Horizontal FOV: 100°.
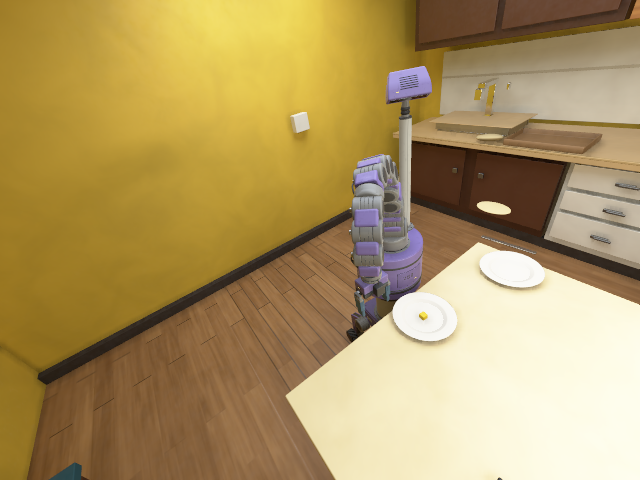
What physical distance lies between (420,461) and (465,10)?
117.94 inches

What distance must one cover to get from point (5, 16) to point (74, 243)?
52.31 inches

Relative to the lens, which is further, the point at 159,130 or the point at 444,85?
the point at 444,85

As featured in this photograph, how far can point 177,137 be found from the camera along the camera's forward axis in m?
2.081

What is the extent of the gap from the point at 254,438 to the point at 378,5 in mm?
3724

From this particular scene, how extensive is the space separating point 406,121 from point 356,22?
213.9 cm

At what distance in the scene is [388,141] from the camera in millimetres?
3398

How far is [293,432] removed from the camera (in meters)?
1.584

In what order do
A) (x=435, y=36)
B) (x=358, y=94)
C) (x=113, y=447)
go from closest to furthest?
(x=113, y=447) → (x=435, y=36) → (x=358, y=94)

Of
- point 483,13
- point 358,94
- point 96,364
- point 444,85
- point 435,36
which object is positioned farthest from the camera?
point 444,85

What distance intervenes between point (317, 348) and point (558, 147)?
2277mm

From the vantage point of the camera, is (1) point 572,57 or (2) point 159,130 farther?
(1) point 572,57

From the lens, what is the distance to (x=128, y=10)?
65.96 inches

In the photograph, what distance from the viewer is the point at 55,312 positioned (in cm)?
206.0

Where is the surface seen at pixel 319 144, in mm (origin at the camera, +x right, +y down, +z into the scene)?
(-5, -1004, 2836)

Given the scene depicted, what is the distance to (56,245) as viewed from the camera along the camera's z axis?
6.269ft

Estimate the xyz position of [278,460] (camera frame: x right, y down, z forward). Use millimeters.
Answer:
(-229, 1214, 1485)

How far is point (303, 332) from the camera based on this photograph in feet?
7.035

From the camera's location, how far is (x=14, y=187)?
1.685 m

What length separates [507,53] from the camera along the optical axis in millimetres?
2486

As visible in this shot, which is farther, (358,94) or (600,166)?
(358,94)

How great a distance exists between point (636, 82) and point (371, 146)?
83.74 inches

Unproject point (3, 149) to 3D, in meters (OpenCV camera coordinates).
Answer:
(-1.877, -0.537, 1.599)
